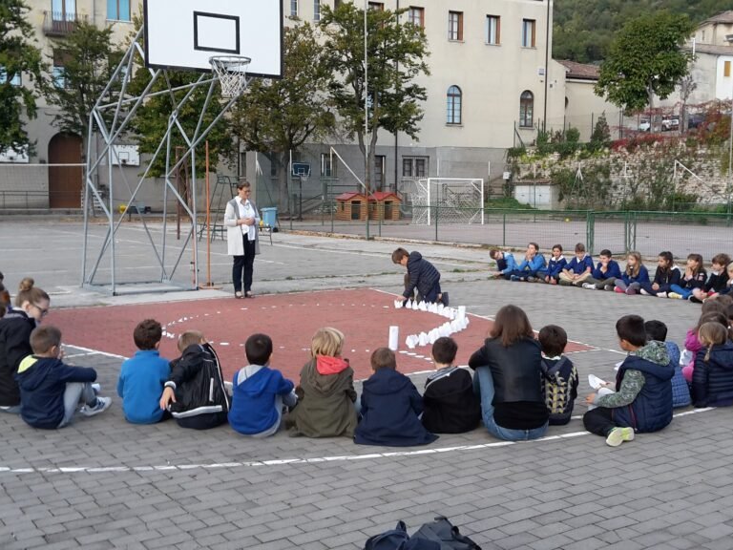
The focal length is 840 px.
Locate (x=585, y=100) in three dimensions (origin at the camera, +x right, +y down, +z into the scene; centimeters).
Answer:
(1738, -1382, 6652)

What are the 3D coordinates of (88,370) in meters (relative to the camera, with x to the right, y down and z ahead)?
(-2.40, 0.83, 7.23)

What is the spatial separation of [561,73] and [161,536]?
60.8 m

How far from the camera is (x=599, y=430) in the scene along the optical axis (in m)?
7.17

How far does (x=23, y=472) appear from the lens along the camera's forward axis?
621cm

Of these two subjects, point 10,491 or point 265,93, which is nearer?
point 10,491

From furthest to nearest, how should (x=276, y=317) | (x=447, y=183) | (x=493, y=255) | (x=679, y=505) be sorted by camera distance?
(x=447, y=183), (x=493, y=255), (x=276, y=317), (x=679, y=505)

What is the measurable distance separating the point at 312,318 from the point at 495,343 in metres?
6.56

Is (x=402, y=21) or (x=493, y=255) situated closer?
(x=493, y=255)

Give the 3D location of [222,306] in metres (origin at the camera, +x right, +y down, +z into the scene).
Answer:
(-2.47, 0.55, 14.42)

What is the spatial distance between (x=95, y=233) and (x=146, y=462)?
30740 mm

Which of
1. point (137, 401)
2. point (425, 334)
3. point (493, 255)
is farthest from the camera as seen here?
point (493, 255)

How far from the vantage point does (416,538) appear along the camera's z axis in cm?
438

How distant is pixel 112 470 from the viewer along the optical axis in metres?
6.26

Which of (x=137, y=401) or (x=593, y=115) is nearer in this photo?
(x=137, y=401)

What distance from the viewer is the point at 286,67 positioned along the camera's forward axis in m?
46.6

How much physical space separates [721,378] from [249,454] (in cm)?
456

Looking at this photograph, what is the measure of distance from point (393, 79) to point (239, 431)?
44455mm

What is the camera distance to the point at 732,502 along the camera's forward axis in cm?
569

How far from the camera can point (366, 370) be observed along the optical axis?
9.61 metres

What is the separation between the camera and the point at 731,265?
1274cm

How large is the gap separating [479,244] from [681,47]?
38.0 metres

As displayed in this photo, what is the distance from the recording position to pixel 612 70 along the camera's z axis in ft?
188
